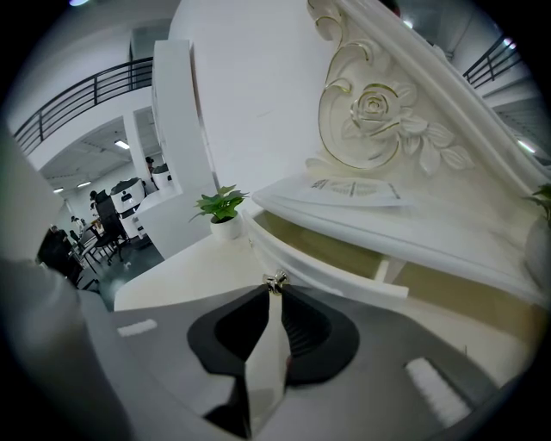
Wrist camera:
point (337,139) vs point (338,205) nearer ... point (338,205)
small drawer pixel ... (331,269)
